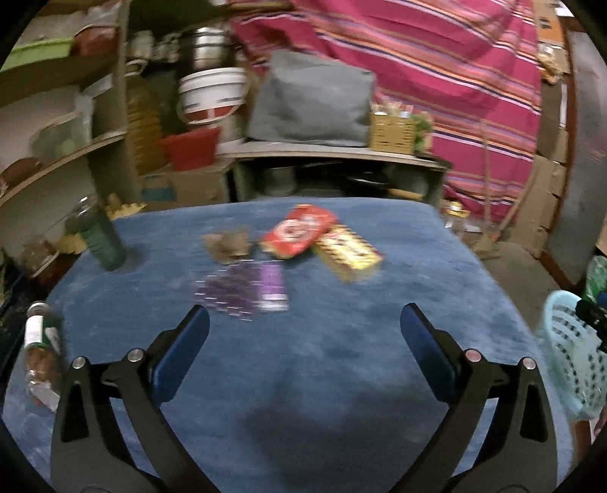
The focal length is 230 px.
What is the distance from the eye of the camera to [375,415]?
0.140 meters

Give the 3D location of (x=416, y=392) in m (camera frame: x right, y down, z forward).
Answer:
(0.096, 0.128, 0.152)

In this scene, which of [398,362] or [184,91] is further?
[184,91]

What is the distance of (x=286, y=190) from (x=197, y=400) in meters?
0.809

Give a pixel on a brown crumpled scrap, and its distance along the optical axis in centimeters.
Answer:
(228, 245), 28.6 centimeters

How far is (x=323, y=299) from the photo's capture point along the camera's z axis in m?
0.255

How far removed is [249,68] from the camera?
0.874 m

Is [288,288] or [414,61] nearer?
[288,288]

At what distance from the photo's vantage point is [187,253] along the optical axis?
1.065 ft

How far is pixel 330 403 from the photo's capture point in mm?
154

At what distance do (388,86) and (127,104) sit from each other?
3.600ft

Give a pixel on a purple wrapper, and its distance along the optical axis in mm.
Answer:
[247,290], 260 mm

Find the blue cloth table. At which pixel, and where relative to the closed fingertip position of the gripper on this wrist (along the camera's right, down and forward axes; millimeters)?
(342,341), offset (37, 60, 76)

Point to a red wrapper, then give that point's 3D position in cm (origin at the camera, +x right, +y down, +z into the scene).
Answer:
[300, 231], at (-0.5, -1.4, 32.5)

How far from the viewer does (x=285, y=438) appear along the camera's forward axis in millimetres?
129

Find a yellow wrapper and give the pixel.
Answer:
(347, 250)

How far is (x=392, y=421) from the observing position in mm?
134

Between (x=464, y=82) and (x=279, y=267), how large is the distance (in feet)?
4.286

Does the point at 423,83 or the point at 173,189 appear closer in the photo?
the point at 173,189

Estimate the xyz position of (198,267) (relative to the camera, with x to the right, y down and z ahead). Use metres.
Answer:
(-0.145, 0.035, 0.300)

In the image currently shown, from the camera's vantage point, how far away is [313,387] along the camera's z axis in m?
0.167

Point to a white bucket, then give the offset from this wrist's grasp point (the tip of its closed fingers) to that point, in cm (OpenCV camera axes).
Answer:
(213, 95), offset (-35.4, -60.8, 60.8)

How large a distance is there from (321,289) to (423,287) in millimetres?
125
